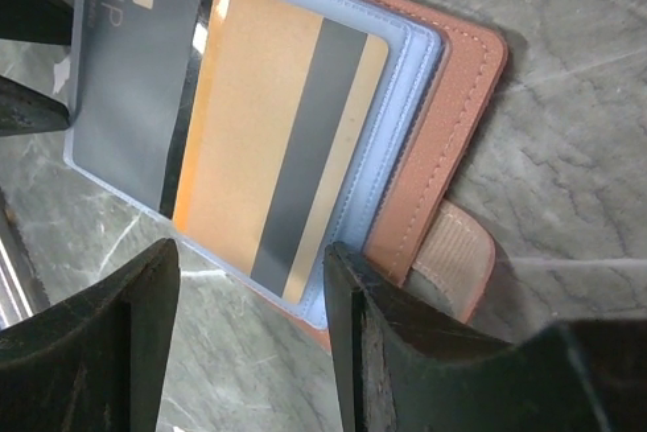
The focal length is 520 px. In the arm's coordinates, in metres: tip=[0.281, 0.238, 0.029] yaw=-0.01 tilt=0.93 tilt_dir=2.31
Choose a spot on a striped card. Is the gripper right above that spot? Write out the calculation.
Striped card: pixel (289, 77)
Going straight down, the gripper lands at: (281, 237)
Error right in the image ≈ 0.004 m
Error up in the image ≈ 0.047 m
Image right, in the arm's axes = (cos(yaw), sin(yaw)) = (cos(-0.01), sin(-0.01)) = (1.000, -0.010)
Image up, in the arm's axes = (-sin(yaw), cos(yaw)) = (0.010, 1.000)
Move = error right × image right + error up × image up = 0.004 × (1.000, -0.010) + 0.047 × (0.010, 1.000) = (0.004, 0.047) m
Goal = tip + move = (0.281, 0.238) + (0.004, 0.047) = (0.285, 0.285) m
Distance to move = √(0.004² + 0.047²) = 0.047 m
Lined up (within 0.02 m)? 0.047 ≥ 0.02, so no
